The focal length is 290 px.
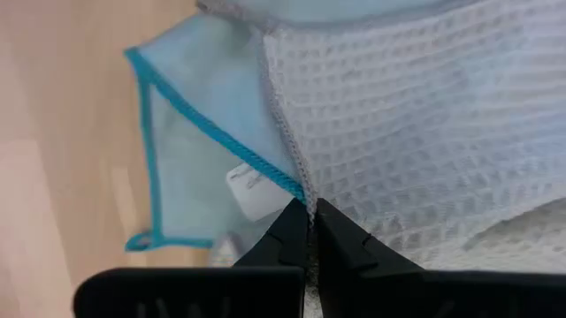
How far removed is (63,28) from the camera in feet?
0.558

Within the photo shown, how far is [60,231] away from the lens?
0.644 ft

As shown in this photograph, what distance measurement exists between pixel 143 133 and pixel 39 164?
7.8 cm

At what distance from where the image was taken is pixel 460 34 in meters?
0.146

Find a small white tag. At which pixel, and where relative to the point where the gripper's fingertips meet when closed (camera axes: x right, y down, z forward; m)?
(250, 191), offset (-0.032, -0.001, 0.070)

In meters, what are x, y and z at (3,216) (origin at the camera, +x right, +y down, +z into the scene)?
(-0.196, 0.038, 0.198)

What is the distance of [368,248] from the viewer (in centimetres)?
6.5

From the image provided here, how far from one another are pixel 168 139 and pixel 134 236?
2.84 inches

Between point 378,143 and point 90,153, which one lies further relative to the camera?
point 90,153

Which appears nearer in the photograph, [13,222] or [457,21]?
[457,21]

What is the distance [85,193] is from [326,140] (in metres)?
0.164

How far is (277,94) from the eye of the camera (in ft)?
0.477

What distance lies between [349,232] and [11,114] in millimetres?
228

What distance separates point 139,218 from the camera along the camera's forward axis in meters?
0.190

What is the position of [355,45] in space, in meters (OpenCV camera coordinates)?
(0.035, -0.059, 0.145)

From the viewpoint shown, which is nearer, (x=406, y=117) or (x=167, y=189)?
(x=406, y=117)

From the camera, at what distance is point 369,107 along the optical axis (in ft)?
0.473

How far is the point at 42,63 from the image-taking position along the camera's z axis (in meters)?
0.175
